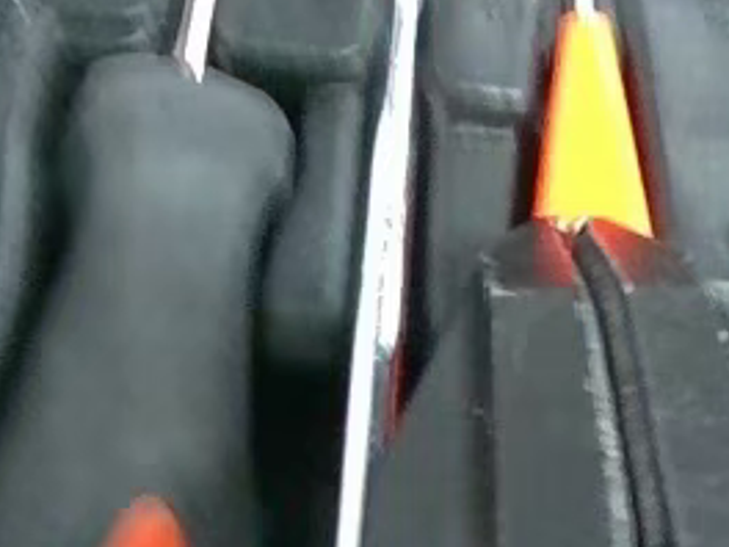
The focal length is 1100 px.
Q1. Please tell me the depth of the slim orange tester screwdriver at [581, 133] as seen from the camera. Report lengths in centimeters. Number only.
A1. 10.8

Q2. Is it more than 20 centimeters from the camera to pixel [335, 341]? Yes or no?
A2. No.

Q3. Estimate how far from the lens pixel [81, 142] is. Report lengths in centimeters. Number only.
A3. 10.2

